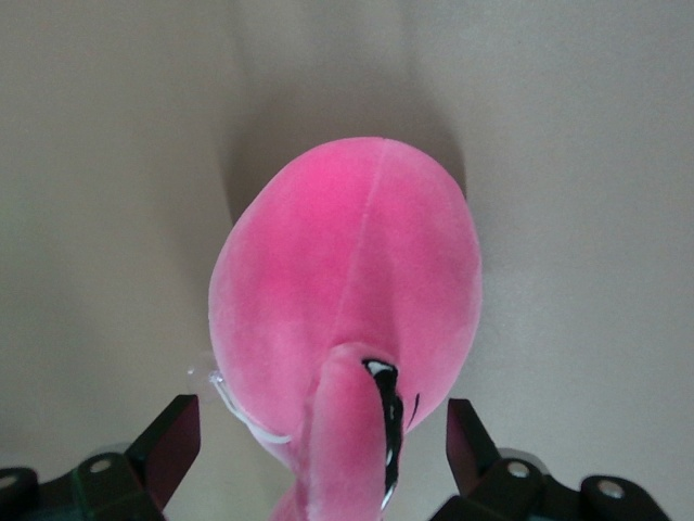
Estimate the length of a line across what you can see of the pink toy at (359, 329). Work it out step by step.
True span ≈ 12.0 cm
Endpoints: (210, 329), (475, 329)
Apparent span = 475 - 210 = 265 px
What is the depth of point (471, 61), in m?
0.22
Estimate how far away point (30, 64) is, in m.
0.27
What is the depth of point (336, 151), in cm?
18.8
